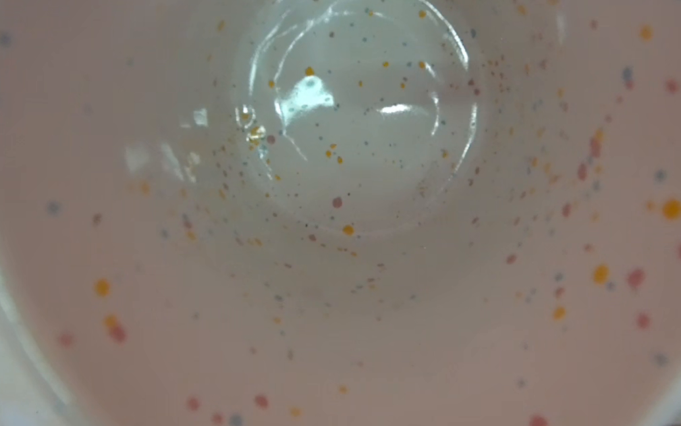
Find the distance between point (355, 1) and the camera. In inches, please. I'd estimate 4.9 inches.
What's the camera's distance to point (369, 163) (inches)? 5.4 inches.
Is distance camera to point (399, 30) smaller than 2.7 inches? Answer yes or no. no
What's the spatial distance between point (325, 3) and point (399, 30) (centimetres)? My estimate is 2.3 centimetres.
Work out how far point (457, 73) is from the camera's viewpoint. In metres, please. Somewhere near 0.128 metres.
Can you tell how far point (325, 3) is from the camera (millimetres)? 125 millimetres or so.
